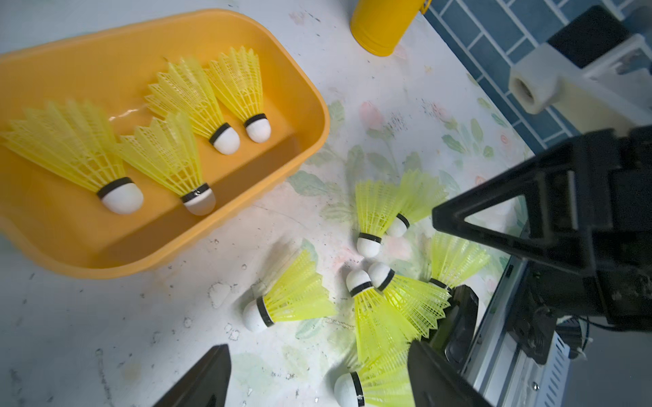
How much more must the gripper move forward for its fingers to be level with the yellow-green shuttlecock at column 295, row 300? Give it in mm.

About 83 mm.

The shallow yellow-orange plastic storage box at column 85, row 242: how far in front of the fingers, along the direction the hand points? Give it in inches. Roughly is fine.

About 4 in.

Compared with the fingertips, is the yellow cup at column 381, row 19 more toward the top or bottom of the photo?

Top.

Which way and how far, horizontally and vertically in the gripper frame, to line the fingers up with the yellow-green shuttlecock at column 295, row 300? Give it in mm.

20 mm to the left, 61 mm down.

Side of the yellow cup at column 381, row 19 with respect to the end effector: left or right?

Right.

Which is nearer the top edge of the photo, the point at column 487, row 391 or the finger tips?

The finger tips.

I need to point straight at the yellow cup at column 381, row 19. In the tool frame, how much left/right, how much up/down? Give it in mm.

96 mm to the right, 183 mm up.

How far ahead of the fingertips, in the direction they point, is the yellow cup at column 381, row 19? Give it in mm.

About 375 mm.

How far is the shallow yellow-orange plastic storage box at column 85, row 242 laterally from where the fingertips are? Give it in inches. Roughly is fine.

7 in to the left.

